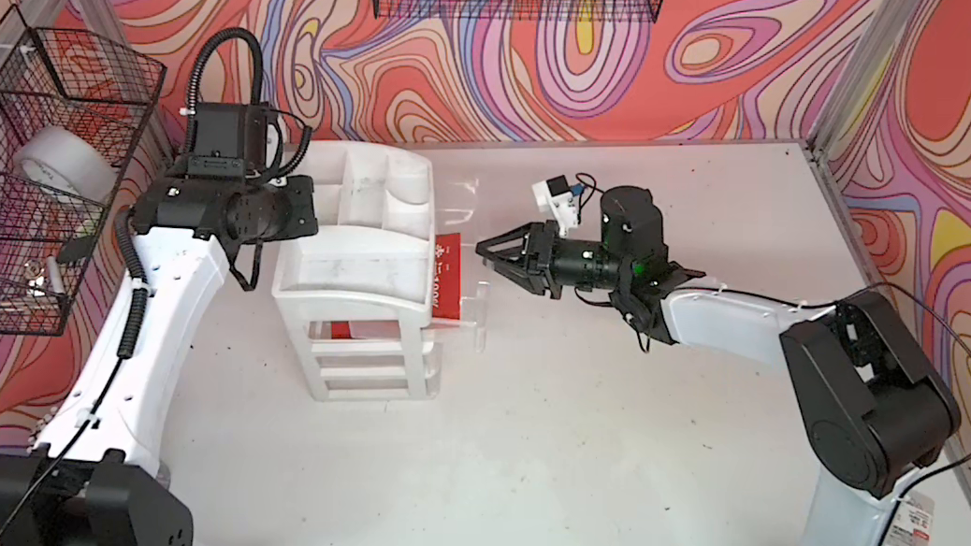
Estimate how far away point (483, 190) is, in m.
0.943
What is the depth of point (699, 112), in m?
1.226
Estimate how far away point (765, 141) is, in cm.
126.4
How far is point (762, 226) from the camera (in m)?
1.119
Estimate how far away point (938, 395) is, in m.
0.516
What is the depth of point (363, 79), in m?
1.162
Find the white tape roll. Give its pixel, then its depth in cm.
(62, 162), 74.9 cm
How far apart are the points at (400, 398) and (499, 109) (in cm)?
54.8
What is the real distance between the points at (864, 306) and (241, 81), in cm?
97.9
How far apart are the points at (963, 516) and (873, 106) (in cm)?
61.9
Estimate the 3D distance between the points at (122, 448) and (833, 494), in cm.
54.7
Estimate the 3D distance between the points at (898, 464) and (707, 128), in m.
0.840
